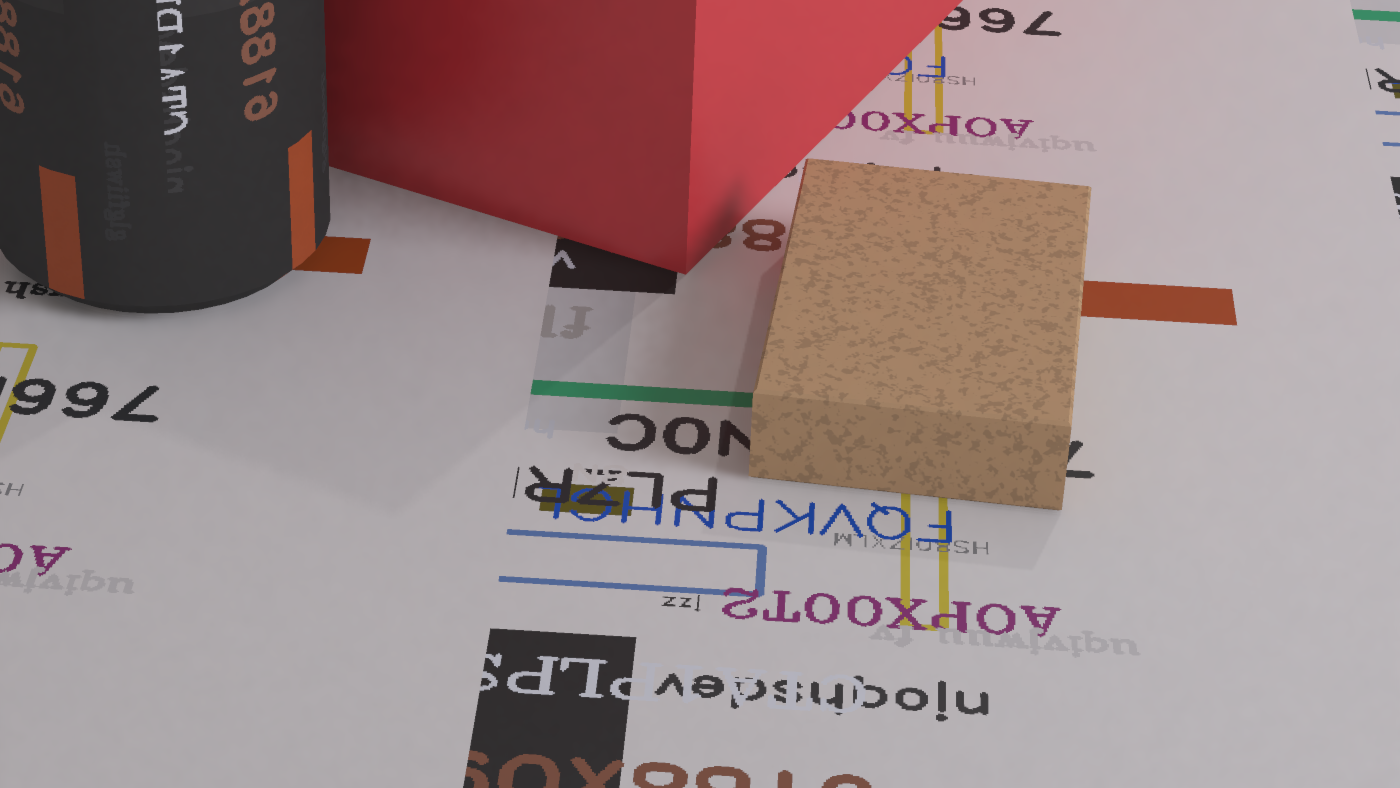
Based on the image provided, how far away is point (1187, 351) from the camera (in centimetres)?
86.4

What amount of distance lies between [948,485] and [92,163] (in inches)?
8.83

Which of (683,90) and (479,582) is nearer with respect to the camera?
(479,582)

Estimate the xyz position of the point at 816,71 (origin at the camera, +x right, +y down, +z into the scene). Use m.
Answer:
(0.032, -0.088, 0.929)

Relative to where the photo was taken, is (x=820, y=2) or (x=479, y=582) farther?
(x=820, y=2)

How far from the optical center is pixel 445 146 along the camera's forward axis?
0.903m

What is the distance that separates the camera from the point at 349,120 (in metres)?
0.914

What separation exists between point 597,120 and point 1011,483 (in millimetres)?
154

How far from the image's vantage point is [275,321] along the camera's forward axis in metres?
0.861

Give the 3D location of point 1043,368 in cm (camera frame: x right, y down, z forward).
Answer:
(8.2, -0.6, 80.9)

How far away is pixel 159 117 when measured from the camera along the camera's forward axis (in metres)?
0.824

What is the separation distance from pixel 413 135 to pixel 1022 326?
0.183 meters

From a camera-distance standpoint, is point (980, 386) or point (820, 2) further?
point (820, 2)

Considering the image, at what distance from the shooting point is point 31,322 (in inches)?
33.72

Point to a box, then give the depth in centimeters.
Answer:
(924,335), 81.9 centimeters

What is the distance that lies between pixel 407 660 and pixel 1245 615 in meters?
0.191

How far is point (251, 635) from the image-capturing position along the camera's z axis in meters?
0.754

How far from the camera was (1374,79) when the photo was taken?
3.246 feet
